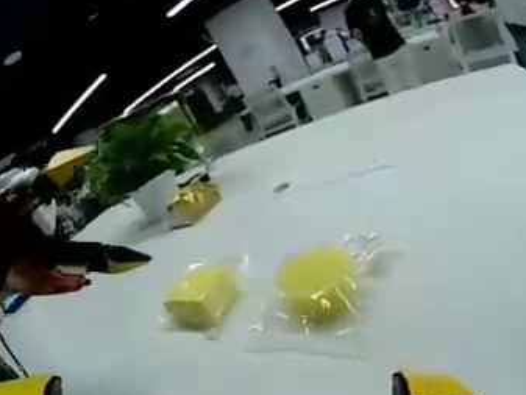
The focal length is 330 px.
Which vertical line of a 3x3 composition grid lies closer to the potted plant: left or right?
left
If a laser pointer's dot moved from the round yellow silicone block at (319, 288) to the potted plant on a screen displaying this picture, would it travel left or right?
left
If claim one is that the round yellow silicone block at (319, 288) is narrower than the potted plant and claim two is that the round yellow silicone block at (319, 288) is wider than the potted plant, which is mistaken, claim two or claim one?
claim two
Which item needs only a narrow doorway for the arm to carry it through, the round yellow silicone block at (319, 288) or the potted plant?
the round yellow silicone block
